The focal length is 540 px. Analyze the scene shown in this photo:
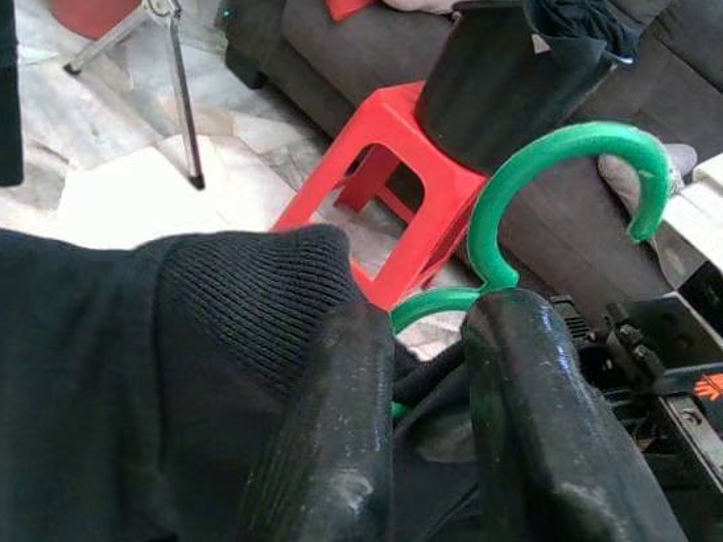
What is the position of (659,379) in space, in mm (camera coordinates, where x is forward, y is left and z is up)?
(162, -94, -34)

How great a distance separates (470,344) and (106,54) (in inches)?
59.57

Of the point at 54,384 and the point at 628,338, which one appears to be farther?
the point at 628,338

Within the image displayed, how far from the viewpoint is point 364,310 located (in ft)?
0.313

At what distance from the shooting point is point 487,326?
0.255 ft

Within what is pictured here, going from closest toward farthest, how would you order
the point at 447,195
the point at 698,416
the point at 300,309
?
the point at 300,309 < the point at 698,416 < the point at 447,195

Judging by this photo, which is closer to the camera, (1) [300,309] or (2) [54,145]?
(1) [300,309]

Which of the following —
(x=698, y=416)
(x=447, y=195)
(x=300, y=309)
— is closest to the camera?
(x=300, y=309)

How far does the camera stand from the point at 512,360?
69mm

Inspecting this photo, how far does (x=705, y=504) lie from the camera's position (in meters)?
0.142

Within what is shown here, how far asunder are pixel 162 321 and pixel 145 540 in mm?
66

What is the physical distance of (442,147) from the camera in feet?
3.222

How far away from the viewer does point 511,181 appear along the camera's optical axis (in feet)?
0.381

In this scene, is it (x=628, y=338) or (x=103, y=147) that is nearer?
(x=628, y=338)

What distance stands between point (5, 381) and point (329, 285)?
0.081m

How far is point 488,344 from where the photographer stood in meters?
0.074

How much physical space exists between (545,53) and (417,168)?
296mm

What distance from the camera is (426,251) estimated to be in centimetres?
104.8

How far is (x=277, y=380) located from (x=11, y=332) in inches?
2.63

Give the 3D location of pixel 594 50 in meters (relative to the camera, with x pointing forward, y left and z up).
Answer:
(0.804, -0.358, 0.339)

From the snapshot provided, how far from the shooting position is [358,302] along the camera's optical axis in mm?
101

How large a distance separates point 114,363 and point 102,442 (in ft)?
0.074

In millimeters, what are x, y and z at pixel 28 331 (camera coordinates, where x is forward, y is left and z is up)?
(129, 79, -14)
